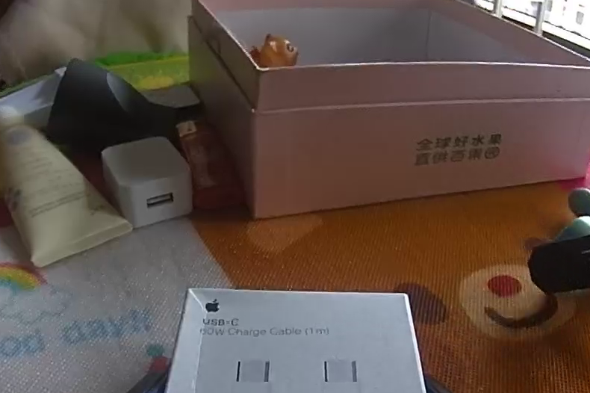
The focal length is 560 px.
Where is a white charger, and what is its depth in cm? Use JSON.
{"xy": [146, 176], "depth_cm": 23.6}
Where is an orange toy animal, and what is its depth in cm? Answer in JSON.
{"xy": [275, 51], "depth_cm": 35.4}
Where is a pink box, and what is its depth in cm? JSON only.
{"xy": [412, 92], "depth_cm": 23.0}
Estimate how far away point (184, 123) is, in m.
0.311
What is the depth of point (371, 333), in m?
0.141
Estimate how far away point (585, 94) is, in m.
0.260
